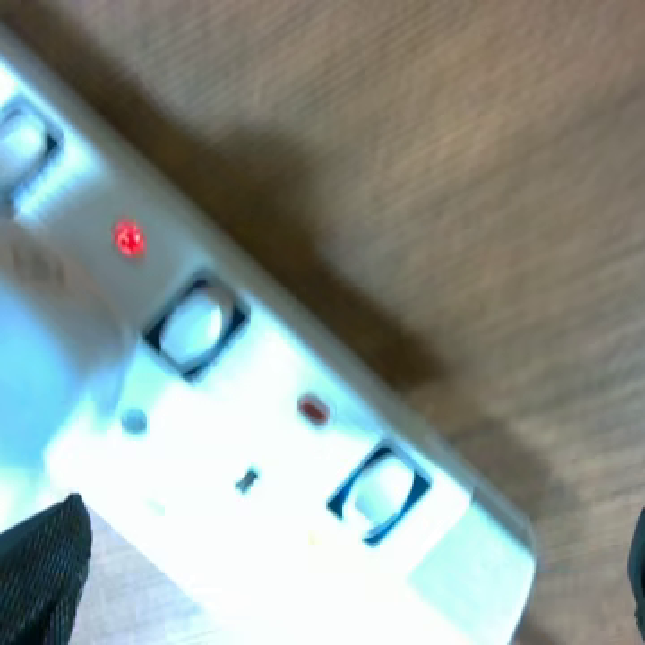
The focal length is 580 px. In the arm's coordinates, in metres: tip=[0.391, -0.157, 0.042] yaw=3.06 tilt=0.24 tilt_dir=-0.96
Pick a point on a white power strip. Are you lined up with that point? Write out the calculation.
White power strip: at (267, 473)
Going straight down, the gripper lands at: (377, 466)
Error right in the picture ≈ -0.023 m
Error up in the picture ≈ -0.004 m
Picture right, in the arm's axes = (cos(yaw), sin(yaw)) = (cos(3.06), sin(3.06)) = (-0.997, 0.082)
Picture up, in the arm's axes = (-sin(yaw), cos(yaw)) = (-0.082, -0.997)
Move = error right * picture right + error up * picture up = -0.023 * (-0.997, 0.082) + (-0.004) * (-0.082, -0.997) = (0.023, 0.002) m
New position = tip + move = (0.391, -0.157) + (0.023, 0.002) = (0.414, -0.155) m
Length of the move = sqrt(0.023^2 + 0.002^2) = 0.023 m
Lined up (within 0.02 m)? 0.023 >= 0.02, so no
